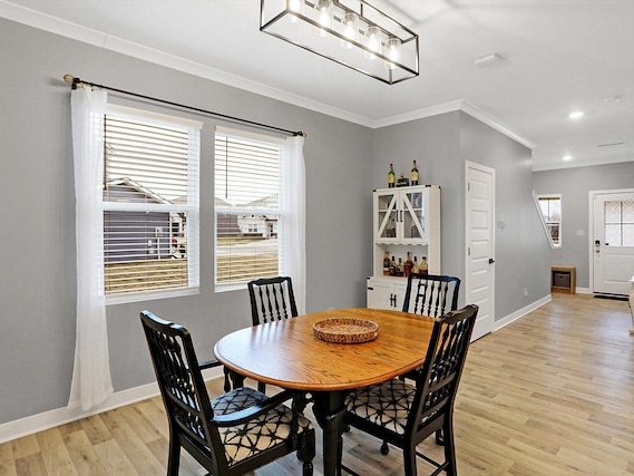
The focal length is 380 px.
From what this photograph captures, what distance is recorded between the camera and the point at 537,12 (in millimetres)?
2415

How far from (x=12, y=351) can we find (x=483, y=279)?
14.8ft

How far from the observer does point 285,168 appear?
383 centimetres

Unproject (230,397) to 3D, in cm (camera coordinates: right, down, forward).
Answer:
(-43, 79, 188)

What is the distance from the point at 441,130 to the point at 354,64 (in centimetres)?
153

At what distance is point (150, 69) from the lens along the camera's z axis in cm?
293

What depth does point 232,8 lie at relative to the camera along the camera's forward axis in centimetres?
237

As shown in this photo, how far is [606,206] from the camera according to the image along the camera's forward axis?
24.6 ft

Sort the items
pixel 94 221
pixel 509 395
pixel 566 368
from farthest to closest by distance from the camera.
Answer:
pixel 566 368 → pixel 509 395 → pixel 94 221

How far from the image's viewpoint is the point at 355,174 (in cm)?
463

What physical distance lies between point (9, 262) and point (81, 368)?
2.68 feet

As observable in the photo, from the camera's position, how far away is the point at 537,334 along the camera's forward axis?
4.76 metres

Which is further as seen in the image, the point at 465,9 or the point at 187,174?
the point at 187,174

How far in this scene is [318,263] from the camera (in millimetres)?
4188

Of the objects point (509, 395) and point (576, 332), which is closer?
point (509, 395)

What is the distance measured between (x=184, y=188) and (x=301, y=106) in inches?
62.4

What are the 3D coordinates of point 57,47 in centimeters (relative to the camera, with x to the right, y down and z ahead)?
(-173, -127, 252)

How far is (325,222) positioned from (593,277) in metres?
6.39

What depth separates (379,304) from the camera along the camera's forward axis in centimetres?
444

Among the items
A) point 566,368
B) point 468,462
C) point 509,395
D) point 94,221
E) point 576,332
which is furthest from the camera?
point 576,332

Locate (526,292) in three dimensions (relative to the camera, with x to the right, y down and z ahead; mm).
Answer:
(3229, 843, 5880)

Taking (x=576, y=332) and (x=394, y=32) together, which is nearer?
(x=394, y=32)

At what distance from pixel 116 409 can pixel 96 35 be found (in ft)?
8.74
